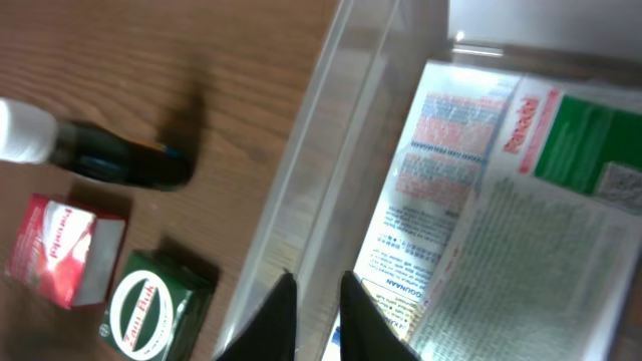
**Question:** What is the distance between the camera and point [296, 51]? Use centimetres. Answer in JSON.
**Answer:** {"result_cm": 23}

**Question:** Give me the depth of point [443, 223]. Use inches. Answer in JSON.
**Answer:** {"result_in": 6}

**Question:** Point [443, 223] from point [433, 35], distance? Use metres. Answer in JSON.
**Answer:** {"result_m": 0.11}

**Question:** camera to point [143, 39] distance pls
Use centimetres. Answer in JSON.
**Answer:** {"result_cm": 29}

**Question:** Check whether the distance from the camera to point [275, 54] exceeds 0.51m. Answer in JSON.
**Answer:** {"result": false}

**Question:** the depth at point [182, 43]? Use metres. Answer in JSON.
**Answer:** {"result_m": 0.27}

